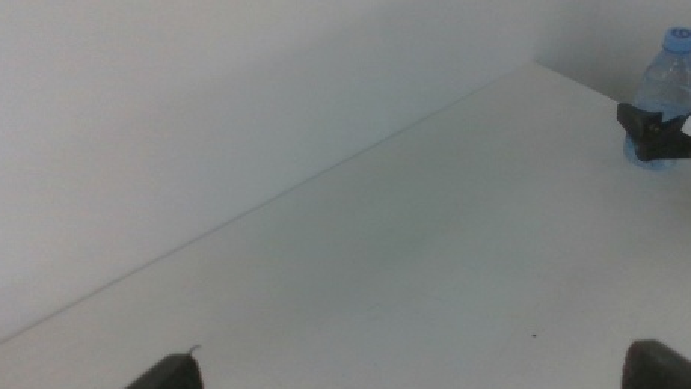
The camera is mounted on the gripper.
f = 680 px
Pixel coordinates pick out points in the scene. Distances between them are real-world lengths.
> How far is the spot at [144, 364] located from the spot at [625, 104]?
Looks like 581 mm.
> Which has the larger distance to the camera, the spot at [124, 184] or the spot at [310, 160]?
It would be the spot at [310, 160].
> Which is the closer of the two, the spot at [625, 104] or the spot at [607, 374]?
The spot at [607, 374].
